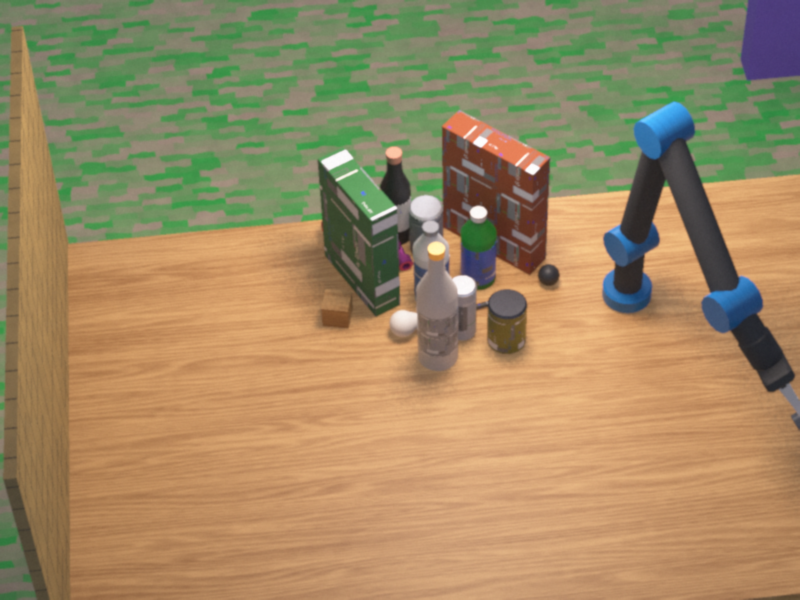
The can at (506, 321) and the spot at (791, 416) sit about 55 cm from each other.
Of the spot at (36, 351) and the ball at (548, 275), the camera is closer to the spot at (36, 351).
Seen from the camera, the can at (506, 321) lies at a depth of 393 cm.
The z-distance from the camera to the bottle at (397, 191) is 408 cm.
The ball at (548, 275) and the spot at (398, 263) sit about 30 cm from each other.
